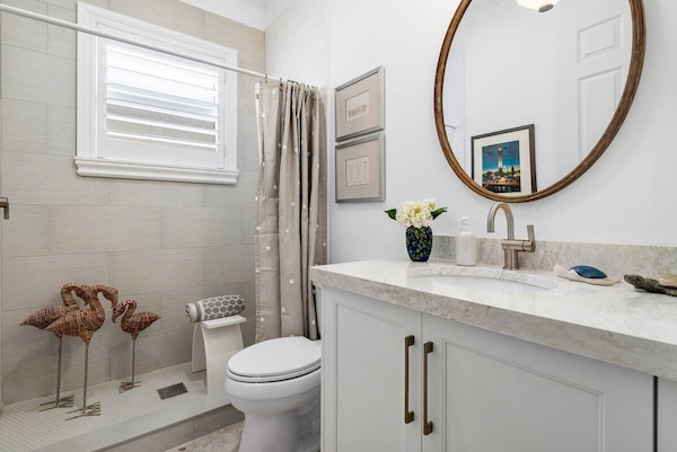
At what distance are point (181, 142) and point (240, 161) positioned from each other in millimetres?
435

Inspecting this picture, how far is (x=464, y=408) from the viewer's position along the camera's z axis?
2.58 feet

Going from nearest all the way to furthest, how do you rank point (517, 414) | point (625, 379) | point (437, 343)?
point (625, 379), point (517, 414), point (437, 343)

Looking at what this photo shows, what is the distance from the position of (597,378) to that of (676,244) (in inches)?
23.4

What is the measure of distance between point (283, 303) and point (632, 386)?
154 cm

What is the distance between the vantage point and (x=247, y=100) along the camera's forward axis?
2.58m

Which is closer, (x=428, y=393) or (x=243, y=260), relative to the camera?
(x=428, y=393)

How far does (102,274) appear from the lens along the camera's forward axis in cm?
206

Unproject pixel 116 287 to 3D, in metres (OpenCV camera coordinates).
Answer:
(-1.39, 0.39, 2.10)

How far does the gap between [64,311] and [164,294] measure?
55 cm

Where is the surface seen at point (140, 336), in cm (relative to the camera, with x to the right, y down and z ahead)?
(-128, 71, 217)

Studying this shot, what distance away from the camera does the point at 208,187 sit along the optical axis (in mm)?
2420

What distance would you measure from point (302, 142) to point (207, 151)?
86 centimetres

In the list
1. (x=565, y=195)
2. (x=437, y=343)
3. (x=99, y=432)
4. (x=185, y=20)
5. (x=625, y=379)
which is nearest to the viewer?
(x=625, y=379)

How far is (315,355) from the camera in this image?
1575 millimetres

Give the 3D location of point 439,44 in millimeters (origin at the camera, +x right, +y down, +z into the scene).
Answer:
(431, -780, 1477)

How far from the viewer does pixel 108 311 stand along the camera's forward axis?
2074 millimetres

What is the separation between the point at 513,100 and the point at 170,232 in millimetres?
2102

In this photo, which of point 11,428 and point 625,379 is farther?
point 11,428

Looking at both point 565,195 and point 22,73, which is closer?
point 565,195

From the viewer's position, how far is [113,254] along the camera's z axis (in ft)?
6.86

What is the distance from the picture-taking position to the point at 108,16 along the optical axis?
81.0 inches

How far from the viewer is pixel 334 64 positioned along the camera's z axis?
6.74 ft
